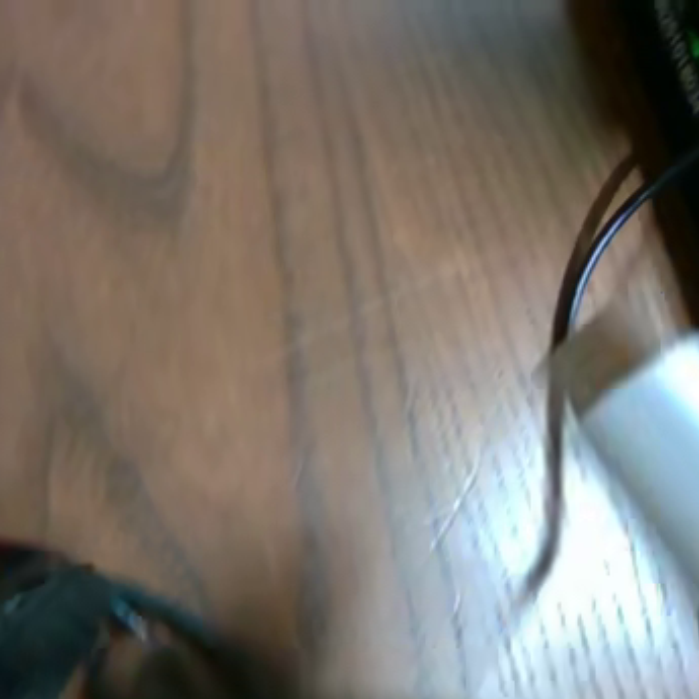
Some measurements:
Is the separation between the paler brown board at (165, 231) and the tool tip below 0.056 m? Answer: No.
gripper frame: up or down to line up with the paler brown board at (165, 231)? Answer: Up.
